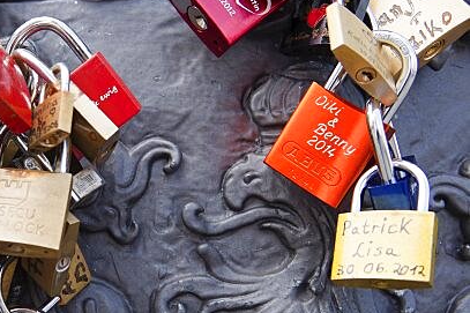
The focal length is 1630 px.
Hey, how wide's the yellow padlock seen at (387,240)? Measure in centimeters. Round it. 4 centimeters
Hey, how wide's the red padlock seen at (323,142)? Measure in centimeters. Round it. 4 centimeters
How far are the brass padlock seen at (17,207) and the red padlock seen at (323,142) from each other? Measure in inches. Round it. 5 inches
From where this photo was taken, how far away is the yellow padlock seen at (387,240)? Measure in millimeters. 634 millimeters
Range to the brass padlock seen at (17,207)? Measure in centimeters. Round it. 62 centimeters
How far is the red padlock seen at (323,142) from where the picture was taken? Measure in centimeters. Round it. 66 centimeters
